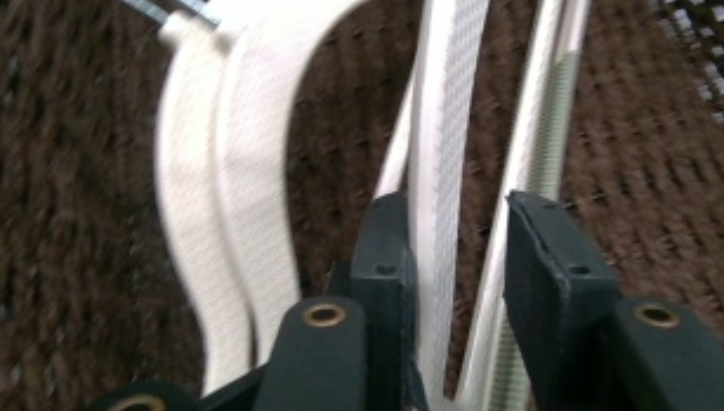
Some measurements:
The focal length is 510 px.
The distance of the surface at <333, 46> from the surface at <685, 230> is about 0.165 m.
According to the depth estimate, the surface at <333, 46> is 0.226 m from the camera.
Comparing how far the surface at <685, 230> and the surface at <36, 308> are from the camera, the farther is the surface at <685, 230>.
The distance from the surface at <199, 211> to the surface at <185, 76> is 0.033 m.
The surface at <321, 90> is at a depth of 0.218 m.
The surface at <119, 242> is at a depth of 0.188 m.
